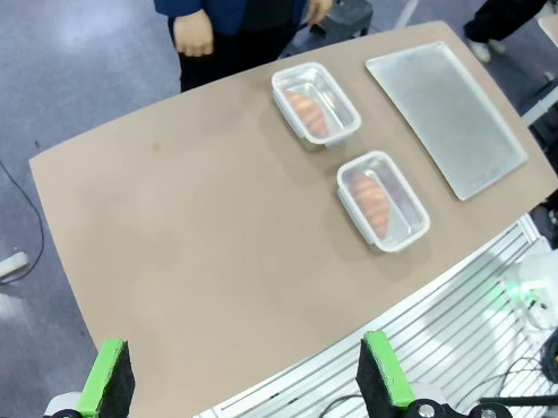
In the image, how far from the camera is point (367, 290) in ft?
2.501

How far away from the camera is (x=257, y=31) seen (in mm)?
906

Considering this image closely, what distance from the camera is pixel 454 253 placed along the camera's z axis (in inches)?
32.55

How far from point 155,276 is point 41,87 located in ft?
5.426

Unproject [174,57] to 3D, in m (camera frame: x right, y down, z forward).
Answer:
(-0.523, -0.788, 1.974)

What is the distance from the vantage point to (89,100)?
1.812 meters

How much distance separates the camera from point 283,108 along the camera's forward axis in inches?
32.74

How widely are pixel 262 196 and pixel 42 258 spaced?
3.995 ft

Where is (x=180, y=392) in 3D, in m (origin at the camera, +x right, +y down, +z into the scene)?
(-0.165, 0.313, 0.638)

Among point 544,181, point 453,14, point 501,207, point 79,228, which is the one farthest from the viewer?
point 453,14

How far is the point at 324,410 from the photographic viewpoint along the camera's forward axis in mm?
791

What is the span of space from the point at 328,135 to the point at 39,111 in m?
1.588

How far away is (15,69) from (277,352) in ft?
6.804

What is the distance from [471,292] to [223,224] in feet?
2.129

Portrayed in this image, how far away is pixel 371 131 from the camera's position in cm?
89.9

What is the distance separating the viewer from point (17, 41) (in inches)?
74.01

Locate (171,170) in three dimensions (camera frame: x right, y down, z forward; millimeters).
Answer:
(-208, -76, 779)

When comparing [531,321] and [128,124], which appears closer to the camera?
[128,124]

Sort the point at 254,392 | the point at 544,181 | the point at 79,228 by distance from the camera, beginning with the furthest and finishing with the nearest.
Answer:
the point at 544,181 → the point at 254,392 → the point at 79,228

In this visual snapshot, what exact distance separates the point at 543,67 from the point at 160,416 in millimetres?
3317

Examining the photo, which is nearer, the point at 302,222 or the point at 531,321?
the point at 302,222

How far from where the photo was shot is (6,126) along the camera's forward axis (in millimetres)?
1693

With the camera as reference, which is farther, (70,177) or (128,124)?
(128,124)
